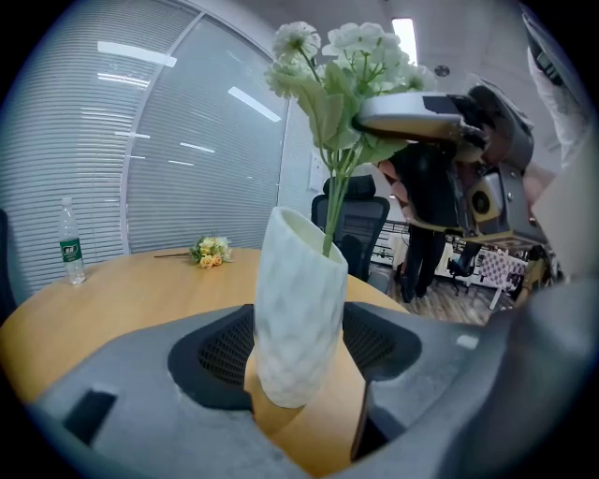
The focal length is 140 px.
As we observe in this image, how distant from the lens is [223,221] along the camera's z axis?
0.869 metres

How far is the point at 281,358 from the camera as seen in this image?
0.229ft

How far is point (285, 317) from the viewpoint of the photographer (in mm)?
67

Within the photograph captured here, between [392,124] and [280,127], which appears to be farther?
[280,127]

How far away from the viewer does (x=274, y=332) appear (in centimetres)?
6.9

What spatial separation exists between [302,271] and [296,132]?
1.665 metres

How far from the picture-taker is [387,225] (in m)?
2.829

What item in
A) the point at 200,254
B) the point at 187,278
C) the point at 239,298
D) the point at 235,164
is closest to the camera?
the point at 239,298

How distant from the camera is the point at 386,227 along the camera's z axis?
9.347 feet

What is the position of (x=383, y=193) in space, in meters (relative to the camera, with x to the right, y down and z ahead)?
(2.007, -1.073, 3.040)

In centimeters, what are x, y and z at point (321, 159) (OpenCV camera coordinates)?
(30.3, -110.6, 183.6)

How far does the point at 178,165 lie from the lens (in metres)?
0.564

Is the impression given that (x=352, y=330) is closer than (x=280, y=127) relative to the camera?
Yes

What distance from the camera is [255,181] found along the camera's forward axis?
1028mm

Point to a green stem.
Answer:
[332, 210]

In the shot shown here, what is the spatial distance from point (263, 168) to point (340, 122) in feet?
3.731

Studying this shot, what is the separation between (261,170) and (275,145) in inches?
11.65

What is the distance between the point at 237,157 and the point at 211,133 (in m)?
0.236
